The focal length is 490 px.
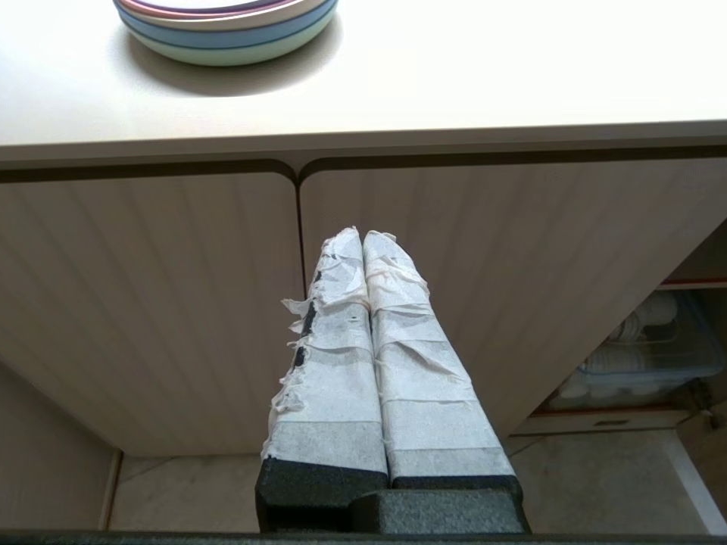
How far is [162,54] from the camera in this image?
0.40m

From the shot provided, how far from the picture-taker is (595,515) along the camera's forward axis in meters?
1.10

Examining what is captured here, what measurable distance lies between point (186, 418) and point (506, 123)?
2.436ft

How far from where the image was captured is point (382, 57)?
434 millimetres

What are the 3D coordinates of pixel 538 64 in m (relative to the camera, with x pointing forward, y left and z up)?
(0.439, -0.149, 0.178)

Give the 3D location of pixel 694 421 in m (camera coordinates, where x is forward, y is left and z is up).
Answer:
(1.103, -0.697, -0.317)

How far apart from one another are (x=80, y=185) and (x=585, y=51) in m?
0.45

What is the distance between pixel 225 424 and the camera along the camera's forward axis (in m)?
0.90

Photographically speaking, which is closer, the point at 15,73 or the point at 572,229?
the point at 15,73

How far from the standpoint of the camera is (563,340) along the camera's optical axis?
2.311 ft

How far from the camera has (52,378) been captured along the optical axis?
2.272 feet

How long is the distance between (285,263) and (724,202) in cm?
41.2

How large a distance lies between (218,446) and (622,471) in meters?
0.90

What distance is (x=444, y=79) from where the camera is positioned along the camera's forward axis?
0.42 meters

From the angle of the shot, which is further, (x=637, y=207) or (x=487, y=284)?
(x=487, y=284)

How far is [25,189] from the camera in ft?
1.27

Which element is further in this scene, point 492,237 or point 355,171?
point 492,237

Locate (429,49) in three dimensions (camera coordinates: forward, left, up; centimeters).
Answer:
(44.6, -5.7, 19.7)

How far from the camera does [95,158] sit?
377 mm

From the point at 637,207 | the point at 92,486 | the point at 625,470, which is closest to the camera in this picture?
the point at 637,207

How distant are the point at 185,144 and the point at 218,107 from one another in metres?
0.04

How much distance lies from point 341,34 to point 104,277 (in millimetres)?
336

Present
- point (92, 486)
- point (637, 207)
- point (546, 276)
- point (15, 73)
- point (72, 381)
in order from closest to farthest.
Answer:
1. point (15, 73)
2. point (637, 207)
3. point (546, 276)
4. point (72, 381)
5. point (92, 486)
